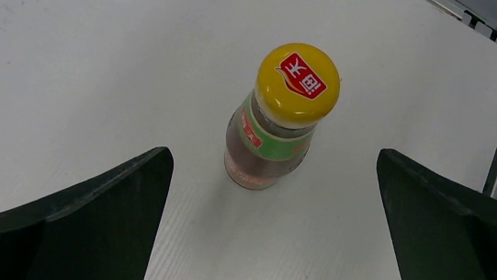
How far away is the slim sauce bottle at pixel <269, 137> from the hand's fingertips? 15 mm
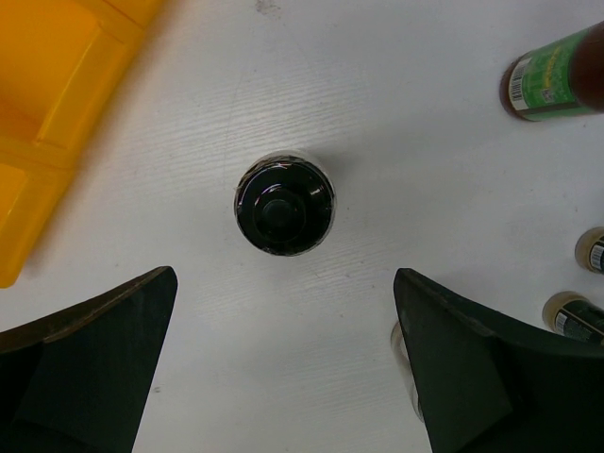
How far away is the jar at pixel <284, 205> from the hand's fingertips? 55 mm
